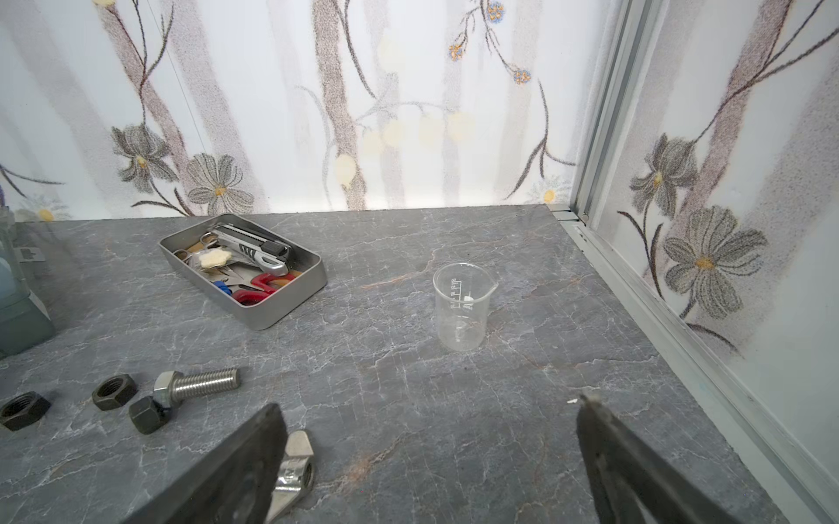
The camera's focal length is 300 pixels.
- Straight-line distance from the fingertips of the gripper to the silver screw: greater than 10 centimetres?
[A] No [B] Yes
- [B]
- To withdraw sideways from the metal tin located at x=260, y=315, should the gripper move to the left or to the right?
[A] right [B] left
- [A]
